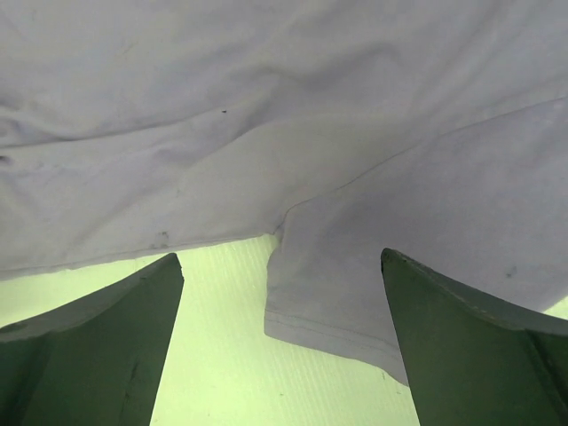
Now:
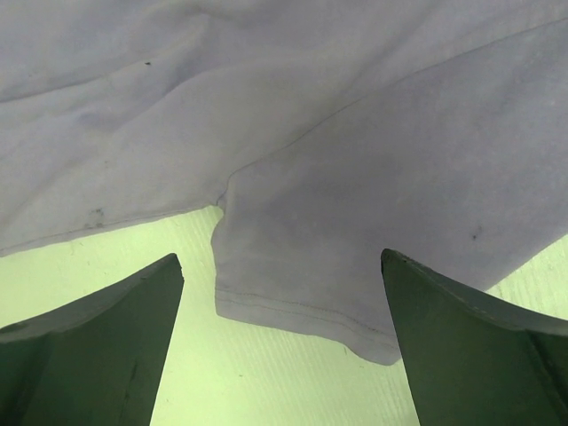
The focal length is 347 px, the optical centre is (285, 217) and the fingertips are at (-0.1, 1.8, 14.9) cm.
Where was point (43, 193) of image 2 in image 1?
[117, 215]
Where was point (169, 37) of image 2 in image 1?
[243, 91]
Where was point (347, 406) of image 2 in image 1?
out of view
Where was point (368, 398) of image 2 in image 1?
[403, 423]
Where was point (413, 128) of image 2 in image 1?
[453, 176]
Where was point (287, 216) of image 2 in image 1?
[336, 248]
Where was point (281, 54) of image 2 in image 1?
[340, 110]
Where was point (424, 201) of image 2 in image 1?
[462, 240]
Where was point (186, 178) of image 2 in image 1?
[247, 209]
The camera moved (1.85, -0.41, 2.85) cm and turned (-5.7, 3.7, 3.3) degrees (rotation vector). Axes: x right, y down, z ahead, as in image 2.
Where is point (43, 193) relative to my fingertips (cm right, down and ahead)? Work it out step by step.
Match in image 1: (117, 215)
Lens distortion: small
With the camera's turn undone = (117, 215) rotated by (5.7, -3.7, -3.3) degrees = (87, 190)
Parallax in x = 87 − 43 = 44 px
Pixels from centre = 87 − 285 = -198 px
Depth = (focal length × move right − pixels from centre × move ahead) / parallax = (347 × 1.85 − (-198) × 2.85) / 44 = (641.95 − (-564.3)) / 44 = 1206.25 / 44 = 27.4 cm
Right of the camera ≈ -19.3 cm
Down from the camera ≈ -2.0 cm
From the fingertips = (right, down, depth) − fingertips = (-19.3, -2.0, 27.4) − (-0.1, 1.8, 14.9) = (-19.2, -3.8, 12.5) cm
Is that point where the fingertips would close? no
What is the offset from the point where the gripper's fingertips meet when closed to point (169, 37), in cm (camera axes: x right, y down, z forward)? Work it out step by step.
Match in image 1: (243, 91)
Lens distortion: small
With the camera's turn undone = (243, 91) rotated by (5.7, -3.7, -3.3) degrees = (209, 52)
Parallax in x = 209 − 169 = 40 px
Pixels from centre = 209 − 285 = -76 px
Depth = (focal length × move right − pixels from centre × move ahead) / parallax = (347 × 1.85 − (-76) × 2.85) / 40 = (641.95 − (-216.6)) / 40 = 858.55 / 40 = 21.5 cm
Right of the camera = (x − centre x) × depth / focal length = (169 − 285) × 21.5 / 347 = -7.2 cm
Down from the camera = (y − centre y) × depth / focal length = (37 − 217) × 21.5 / 347 = -11.2 cm
From the fingertips = (right, down, depth) − fingertips = (-7.2, -11.2, 21.5) − (-0.1, 1.8, 14.9) = (-7.1, -13.0, 6.6) cm
Is that point where the fingertips would close? no
